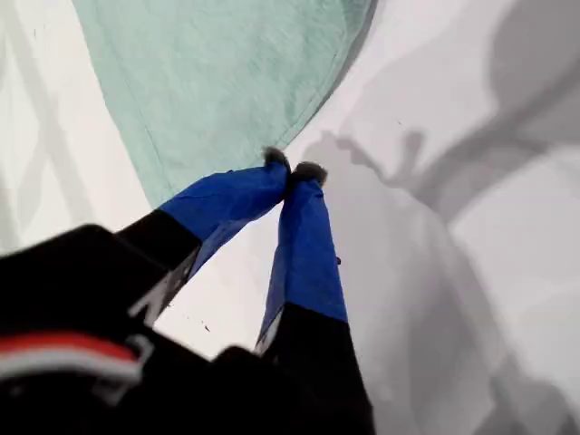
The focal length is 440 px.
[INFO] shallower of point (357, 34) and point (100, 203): point (357, 34)
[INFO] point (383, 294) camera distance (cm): 20.9
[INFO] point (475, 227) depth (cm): 17.8
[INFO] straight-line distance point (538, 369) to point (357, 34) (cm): 15.4
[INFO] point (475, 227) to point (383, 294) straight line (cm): 5.3
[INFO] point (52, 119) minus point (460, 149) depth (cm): 27.7
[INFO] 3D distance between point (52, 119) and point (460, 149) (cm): 41.9
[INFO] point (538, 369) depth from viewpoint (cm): 17.0
